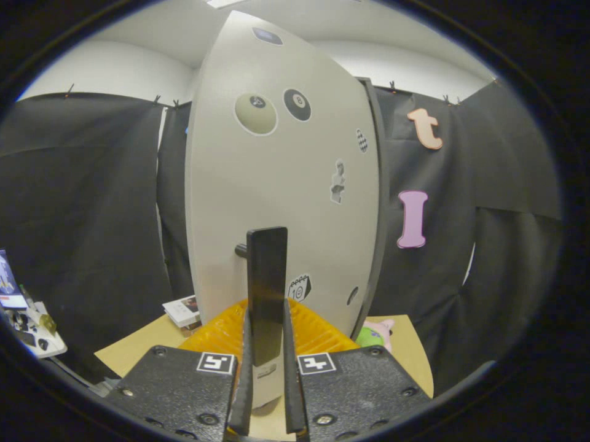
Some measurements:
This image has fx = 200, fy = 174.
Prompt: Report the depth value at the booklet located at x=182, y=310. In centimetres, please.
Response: 62.1

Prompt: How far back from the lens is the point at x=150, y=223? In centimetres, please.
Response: 89.5

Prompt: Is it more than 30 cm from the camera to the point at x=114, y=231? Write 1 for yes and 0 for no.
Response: 1

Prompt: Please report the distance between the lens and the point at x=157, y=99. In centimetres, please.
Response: 80.9

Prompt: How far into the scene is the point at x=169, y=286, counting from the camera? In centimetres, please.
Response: 97.4

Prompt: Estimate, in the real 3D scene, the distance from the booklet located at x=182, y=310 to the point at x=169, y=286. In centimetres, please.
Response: 48.1

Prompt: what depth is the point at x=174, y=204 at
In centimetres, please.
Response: 94.3

